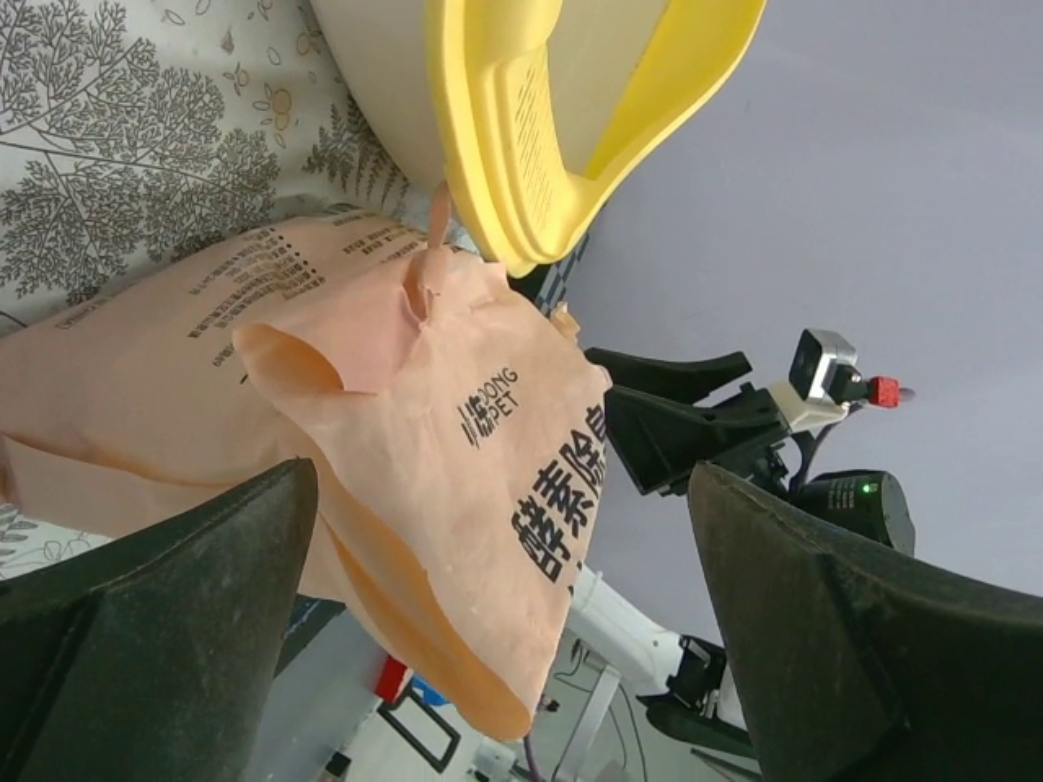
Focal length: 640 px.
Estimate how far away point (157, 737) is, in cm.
8.2
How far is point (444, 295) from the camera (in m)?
0.216
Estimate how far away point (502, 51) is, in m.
0.202
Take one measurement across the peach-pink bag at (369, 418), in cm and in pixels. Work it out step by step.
True size: about 16.6 cm
Opposite edges: (116, 296), (592, 525)
Size in pixels = sqrt((592 - 116)^2 + (525 - 296)^2) = 528 px
